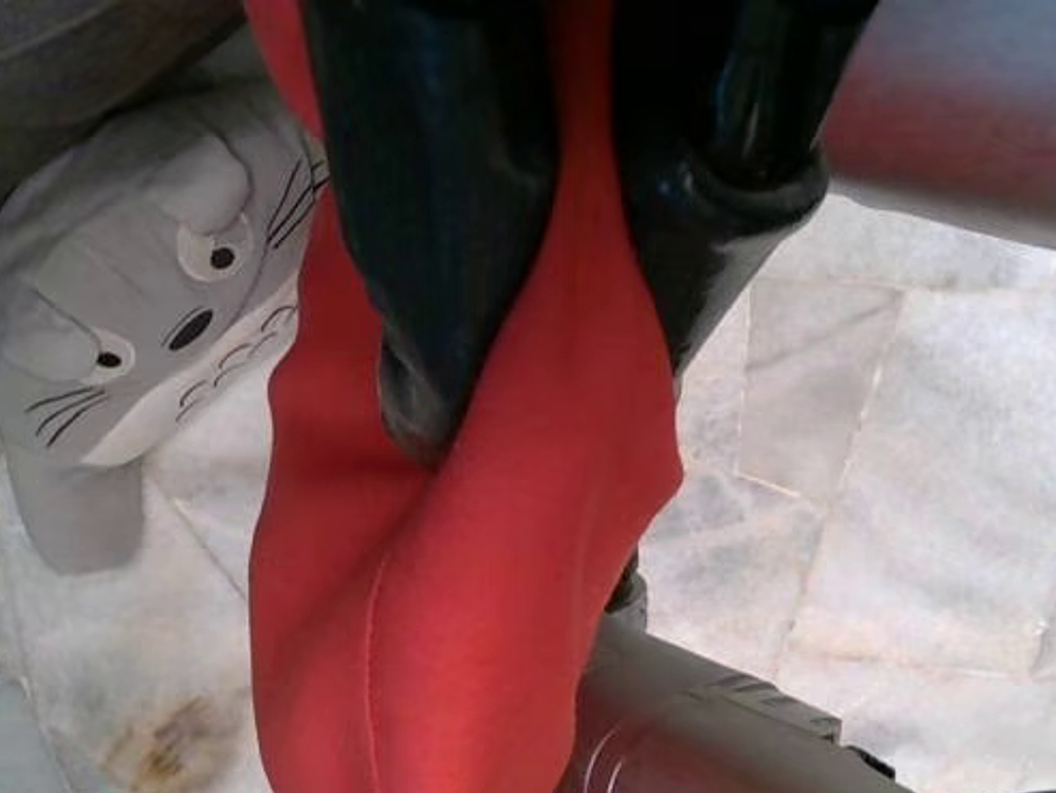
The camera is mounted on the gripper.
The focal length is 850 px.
The physical width of the brown stain seen at column 176, row 755 comes out to 9.4 cm.
The brown stain seen at column 176, row 755 appears at a camera distance of 91.3 cm.
